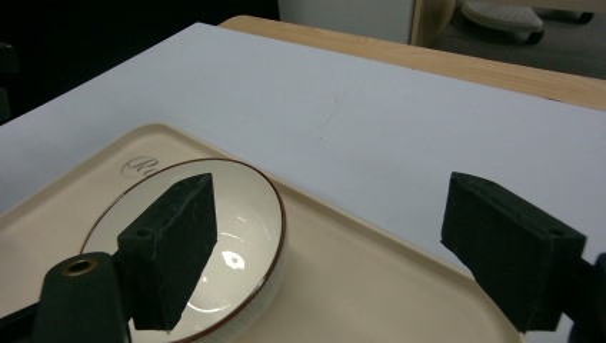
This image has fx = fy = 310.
<question>Estimate the true distance between the spot at pixel (386, 252) and the spot at pixel (265, 76). Use inches. Number only.</question>
<answer>11.0</answer>
<question>Give me the direct distance from the spot at pixel (569, 222) to the spot at pixel (132, 190). Use inches. Number only.</question>
<answer>11.7</answer>
<question>Report the depth value at the spot at pixel (132, 190). Use inches. Number only.</question>
<answer>7.7</answer>
<question>What's the as-the-crow-flies distance from the spot at pixel (345, 59) to the spot at pixel (493, 207)? Use inches. Number only.</question>
<answer>14.4</answer>
<question>What's the range from the camera to the spot at pixel (265, 76)? Use inches. Number only.</question>
<answer>15.9</answer>
<question>Looking at this photo, what's the depth of the spot at pixel (493, 207)? Use inches. Number only.</question>
<answer>3.0</answer>
<question>What's the camera depth reading for the spot at pixel (386, 252)? Use inches. Number only.</question>
<answer>8.5</answer>
